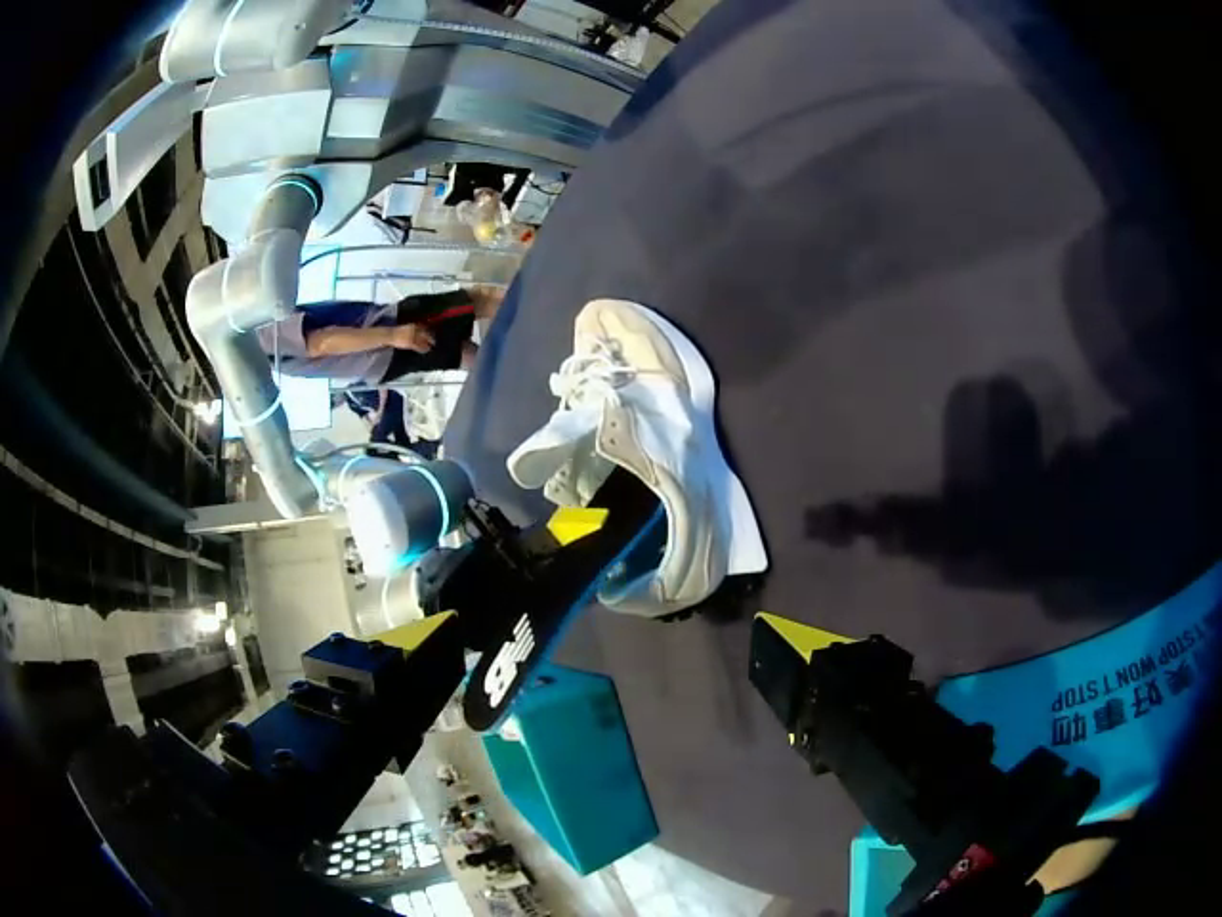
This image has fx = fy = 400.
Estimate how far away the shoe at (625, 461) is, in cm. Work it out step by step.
True span ≈ 14.2 cm
Endpoints: (551, 500), (713, 417)
Span in the image = √((713 - 551)² + (500 - 417)²) = 182 px
Distance from the camera = focal length · true span / span in the image = 400 · 14.2 / 182 = 31.2 cm
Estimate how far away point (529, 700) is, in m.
0.456
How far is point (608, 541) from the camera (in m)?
0.254
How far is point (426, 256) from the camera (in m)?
2.983
